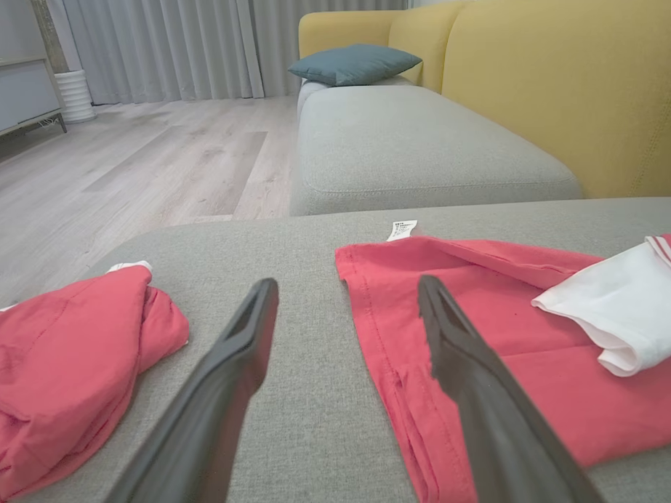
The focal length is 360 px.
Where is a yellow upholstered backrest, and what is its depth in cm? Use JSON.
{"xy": [645, 73], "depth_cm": 56.9}
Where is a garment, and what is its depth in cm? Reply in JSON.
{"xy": [46, 362], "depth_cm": 22.3}
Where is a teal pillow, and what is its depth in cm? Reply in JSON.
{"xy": [360, 64], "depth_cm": 157.6}
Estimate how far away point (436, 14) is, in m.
1.595
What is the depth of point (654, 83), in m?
0.560
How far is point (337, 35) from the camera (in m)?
2.535
